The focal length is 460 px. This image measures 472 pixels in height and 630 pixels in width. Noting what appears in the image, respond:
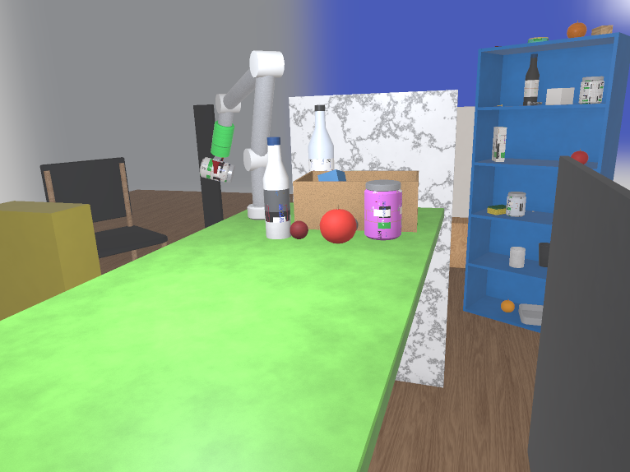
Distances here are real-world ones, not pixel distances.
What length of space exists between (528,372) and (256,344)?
1675 mm

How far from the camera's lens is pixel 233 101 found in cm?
139.4

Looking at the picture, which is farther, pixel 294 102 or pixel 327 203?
pixel 294 102

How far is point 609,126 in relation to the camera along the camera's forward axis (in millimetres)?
1881

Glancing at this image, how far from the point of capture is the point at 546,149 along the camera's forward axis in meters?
2.26

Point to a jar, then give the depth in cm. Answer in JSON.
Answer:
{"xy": [382, 210], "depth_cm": 101.1}

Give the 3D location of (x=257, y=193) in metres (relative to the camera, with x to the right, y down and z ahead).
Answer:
(-0.159, -0.116, 1.264)

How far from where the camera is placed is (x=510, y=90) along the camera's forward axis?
231.7 cm

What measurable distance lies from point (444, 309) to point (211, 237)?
998 mm

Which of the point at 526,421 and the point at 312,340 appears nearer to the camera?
the point at 312,340

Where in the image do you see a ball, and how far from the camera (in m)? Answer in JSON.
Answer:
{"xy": [298, 229], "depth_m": 1.041}

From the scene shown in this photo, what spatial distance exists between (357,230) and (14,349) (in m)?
0.74

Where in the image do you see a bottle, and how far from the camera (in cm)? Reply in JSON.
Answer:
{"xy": [276, 193], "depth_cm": 104.3}

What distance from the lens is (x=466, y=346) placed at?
2.11 m

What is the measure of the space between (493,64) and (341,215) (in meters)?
1.70

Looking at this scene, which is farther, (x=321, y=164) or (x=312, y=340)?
(x=321, y=164)

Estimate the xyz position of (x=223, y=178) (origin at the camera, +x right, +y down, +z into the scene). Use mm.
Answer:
(-320, -202, 1603)

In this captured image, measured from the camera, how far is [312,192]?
3.692ft

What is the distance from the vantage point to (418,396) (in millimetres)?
1758

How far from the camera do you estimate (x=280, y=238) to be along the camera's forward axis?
1072mm
